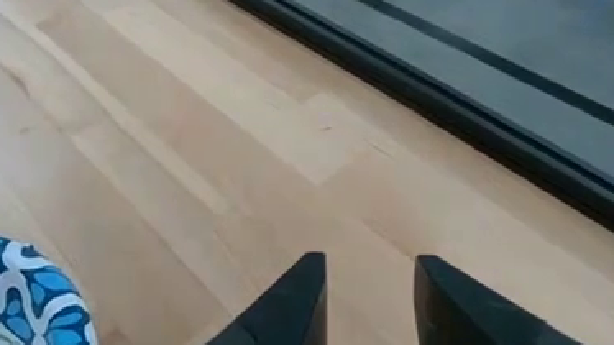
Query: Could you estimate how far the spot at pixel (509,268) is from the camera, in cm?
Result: 30 cm
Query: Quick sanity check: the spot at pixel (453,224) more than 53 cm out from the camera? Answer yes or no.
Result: no
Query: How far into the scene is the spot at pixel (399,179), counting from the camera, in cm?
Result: 35 cm
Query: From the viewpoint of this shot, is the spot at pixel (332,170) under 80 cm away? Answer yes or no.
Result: yes
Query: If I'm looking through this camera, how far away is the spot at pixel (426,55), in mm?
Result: 2173 mm
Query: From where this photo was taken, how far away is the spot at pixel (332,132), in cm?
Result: 38 cm
